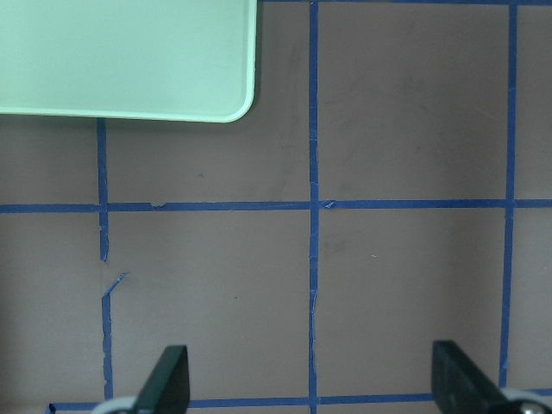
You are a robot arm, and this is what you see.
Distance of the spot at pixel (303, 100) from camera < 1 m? yes
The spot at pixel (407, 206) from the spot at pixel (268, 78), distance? roughly 0.222 m
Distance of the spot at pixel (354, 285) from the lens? roughly 0.480 m
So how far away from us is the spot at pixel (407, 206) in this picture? roughly 0.476 m
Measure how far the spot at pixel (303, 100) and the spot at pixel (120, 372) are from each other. roughly 0.385 m
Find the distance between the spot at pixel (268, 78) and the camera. roughly 0.458 m
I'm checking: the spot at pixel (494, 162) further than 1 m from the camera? no
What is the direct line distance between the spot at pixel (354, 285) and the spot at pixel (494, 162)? roughly 0.222 m
